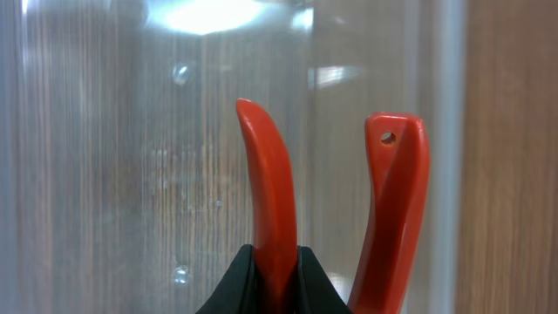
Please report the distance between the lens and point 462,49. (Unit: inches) Approximately 8.5 inches.
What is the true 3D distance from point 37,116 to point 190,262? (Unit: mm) Close to 115 millimetres.
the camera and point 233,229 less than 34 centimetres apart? Yes.
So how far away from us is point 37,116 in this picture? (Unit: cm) Maybe 14.9 centimetres.
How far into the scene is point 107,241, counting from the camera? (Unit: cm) The depth is 15.9 centimetres.
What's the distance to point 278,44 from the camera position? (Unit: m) Roughly 0.180 metres.
